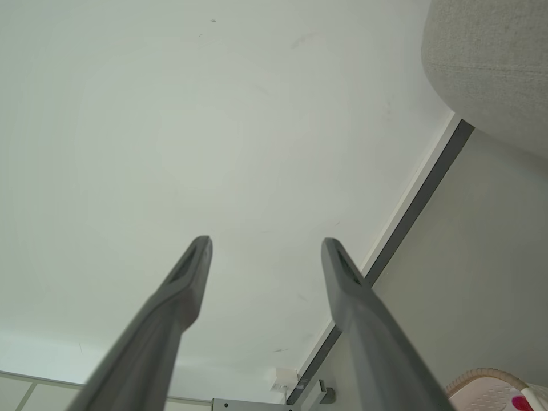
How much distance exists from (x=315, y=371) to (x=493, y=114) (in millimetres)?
1011

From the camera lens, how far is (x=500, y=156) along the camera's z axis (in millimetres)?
550

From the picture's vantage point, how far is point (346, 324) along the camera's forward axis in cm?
7.9

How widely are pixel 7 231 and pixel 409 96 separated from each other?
1.008 meters

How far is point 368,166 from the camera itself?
65.7 cm

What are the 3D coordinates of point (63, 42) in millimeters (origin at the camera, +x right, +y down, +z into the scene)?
(-385, -298, 505)

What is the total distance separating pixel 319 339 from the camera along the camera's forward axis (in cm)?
91.5

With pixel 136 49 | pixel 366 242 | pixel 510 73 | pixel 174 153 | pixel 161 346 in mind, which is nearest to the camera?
pixel 161 346

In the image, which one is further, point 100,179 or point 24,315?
point 24,315

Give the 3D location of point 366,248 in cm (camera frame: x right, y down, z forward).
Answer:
(25.3, 11.8, 76.4)

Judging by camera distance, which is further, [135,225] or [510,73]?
[135,225]

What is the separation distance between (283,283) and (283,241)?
0.148 metres

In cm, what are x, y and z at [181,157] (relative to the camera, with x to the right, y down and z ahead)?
(-20.5, -10.6, 61.7)

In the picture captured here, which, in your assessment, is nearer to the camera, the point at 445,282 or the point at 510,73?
the point at 510,73

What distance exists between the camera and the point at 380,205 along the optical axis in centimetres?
70.6

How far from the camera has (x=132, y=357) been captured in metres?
0.059

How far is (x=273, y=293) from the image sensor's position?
81.9 centimetres

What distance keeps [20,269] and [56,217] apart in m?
0.232

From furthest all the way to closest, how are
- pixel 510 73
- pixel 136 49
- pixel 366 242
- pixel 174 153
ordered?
pixel 366 242, pixel 174 153, pixel 136 49, pixel 510 73

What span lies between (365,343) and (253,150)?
0.578 meters

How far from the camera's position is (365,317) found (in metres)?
0.071

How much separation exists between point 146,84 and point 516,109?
1.877 feet

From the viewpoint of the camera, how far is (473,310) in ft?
1.681
